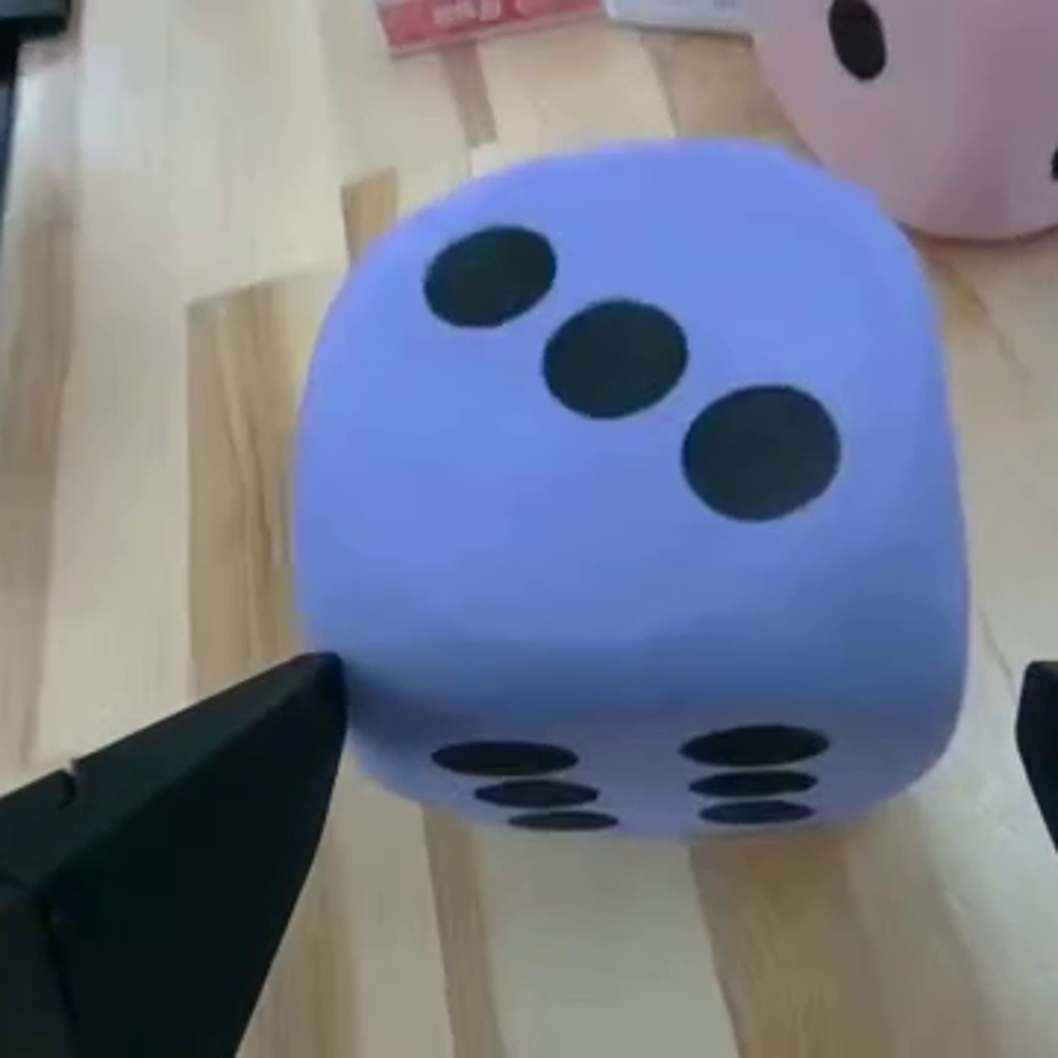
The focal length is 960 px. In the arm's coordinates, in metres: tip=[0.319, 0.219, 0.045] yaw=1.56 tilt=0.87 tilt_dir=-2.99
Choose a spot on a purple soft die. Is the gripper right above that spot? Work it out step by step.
Purple soft die: at (627, 468)
Spot straight below the gripper: (690, 695)
Offset right in the image ≈ -0.003 m
Offset up in the image ≈ 0.016 m
Image right, in the arm's axes = (cos(yaw), sin(yaw)) = (cos(1.56), sin(1.56)) = (0.011, 1.000)
Image up, in the arm's axes = (-sin(yaw), cos(yaw)) = (-1.000, 0.011)
Move = offset right × image right + offset up × image up = -0.003 × (0.011, 1.000) + 0.016 × (-1.000, 0.011) = (-0.016, -0.003) m
Goal = tip + move = (0.319, 0.219) + (-0.016, -0.003) = (0.303, 0.216) m
Length of the move = √((-0.016)² + (-0.003)²) = 0.016 m
Lined up (within 0.02 m)? 0.016 < 0.02, so yes
